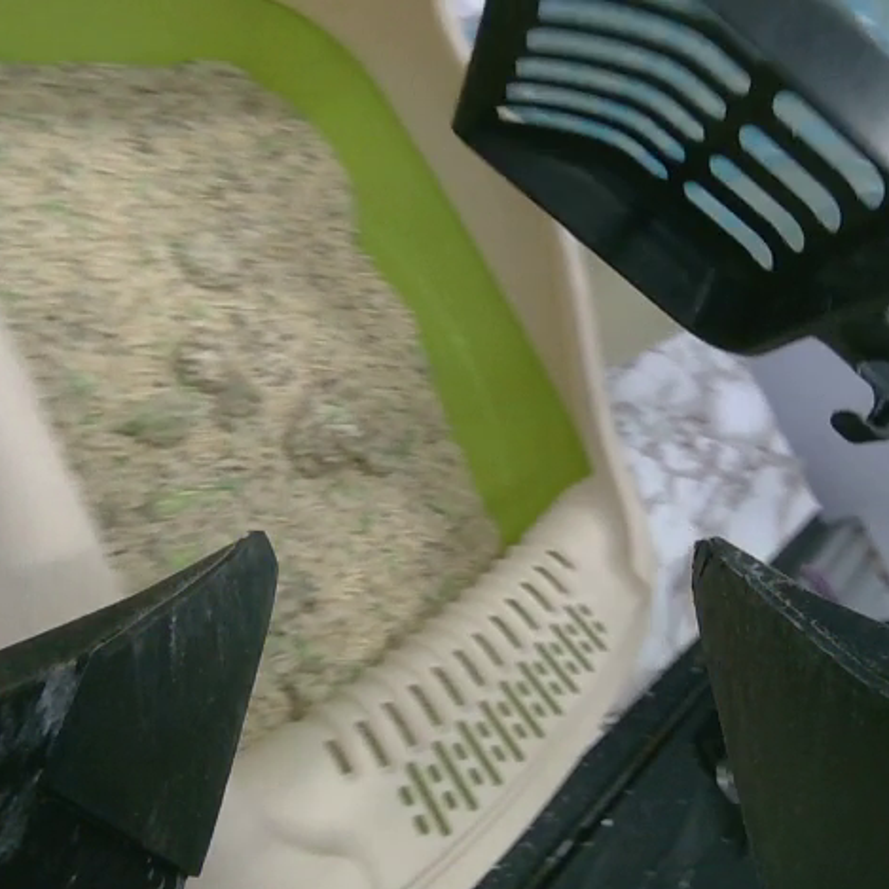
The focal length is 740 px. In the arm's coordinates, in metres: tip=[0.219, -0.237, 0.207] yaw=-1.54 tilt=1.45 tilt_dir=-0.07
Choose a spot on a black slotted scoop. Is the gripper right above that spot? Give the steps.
Black slotted scoop: at (740, 152)
Spot straight below the gripper: (151, 709)
Gap right in the image ~ 0.023 m
Gap up in the image ~ 0.086 m
Image right, in the arm's axes = (cos(yaw), sin(yaw)) = (cos(-1.54), sin(-1.54)) = (0.031, -1.000)
Image up, in the arm's axes = (-sin(yaw), cos(yaw)) = (1.000, 0.031)
Move = gap right * image right + gap up * image up = 0.023 * (0.031, -1.000) + 0.086 * (1.000, 0.031) = (0.087, -0.020) m
Goal = tip + move = (0.219, -0.237) + (0.087, -0.020) = (0.306, -0.257) m
Distance to move = sqrt(0.087**2 + (-0.020)**2) = 0.089 m
Lined up (within 0.02 m)? 0.089 >= 0.02, so no
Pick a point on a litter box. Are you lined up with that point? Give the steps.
Litter box: at (385, 800)
Spot straight below the gripper: (151, 709)
Gap right in the image ~ 0.048 m
Gap up in the image ~ -0.033 m
Image right, in the arm's axes = (cos(yaw), sin(yaw)) = (cos(-1.54), sin(-1.54)) = (0.031, -1.000)
Image up, in the arm's axes = (-sin(yaw), cos(yaw)) = (1.000, 0.031)
Move = gap right * image right + gap up * image up = 0.048 * (0.031, -1.000) + (-0.033) * (1.000, 0.031) = (-0.032, -0.049) m
Goal = tip + move = (0.219, -0.237) + (-0.032, -0.049) = (0.187, -0.286) m
Distance to move = sqrt((-0.032)**2 + (-0.049)**2) = 0.059 m
Lined up (within 0.02 m)? 0.059 >= 0.02, so no
